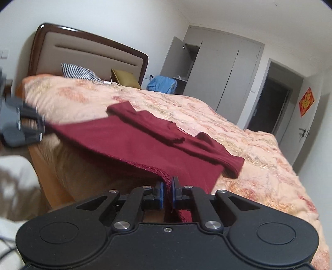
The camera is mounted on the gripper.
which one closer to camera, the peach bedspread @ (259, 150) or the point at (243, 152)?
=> point at (243, 152)
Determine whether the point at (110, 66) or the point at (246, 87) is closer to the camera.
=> point at (110, 66)
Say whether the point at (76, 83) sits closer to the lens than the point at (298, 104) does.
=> yes
